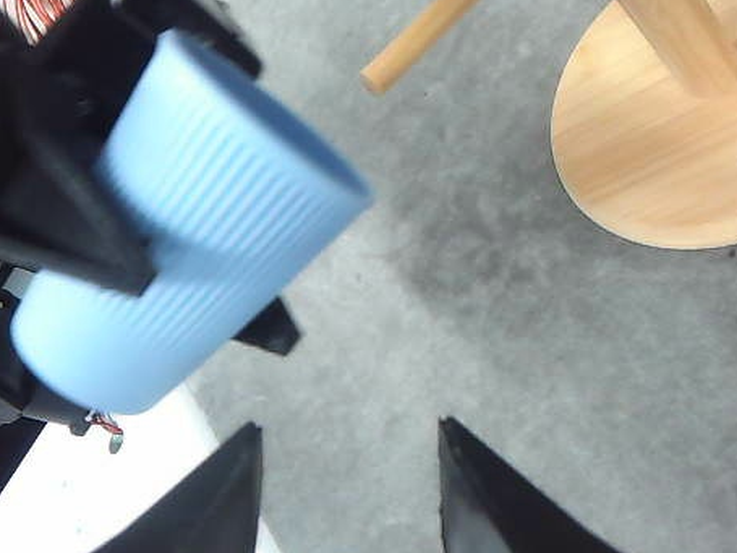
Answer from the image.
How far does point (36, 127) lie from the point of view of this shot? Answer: Around 203 mm.
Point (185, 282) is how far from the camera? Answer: It's about 210 mm away.
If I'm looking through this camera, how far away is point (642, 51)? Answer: It's roughly 342 mm from the lens.
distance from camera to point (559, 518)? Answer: It's roughly 92 mm from the lens.
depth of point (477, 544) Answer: The depth is 97 mm.
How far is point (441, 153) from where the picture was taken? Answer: It's roughly 426 mm from the lens.
